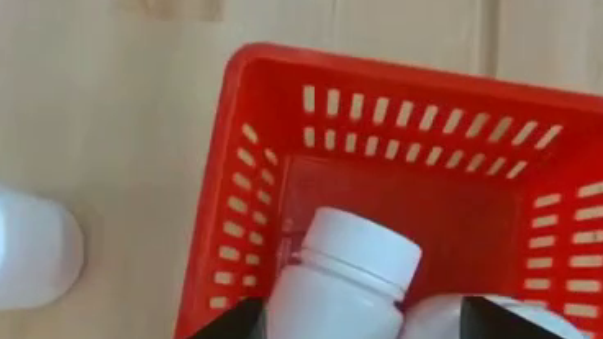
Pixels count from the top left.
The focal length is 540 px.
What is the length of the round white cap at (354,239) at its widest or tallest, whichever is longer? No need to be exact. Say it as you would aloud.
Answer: three centimetres
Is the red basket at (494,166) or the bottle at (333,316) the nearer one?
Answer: the bottle
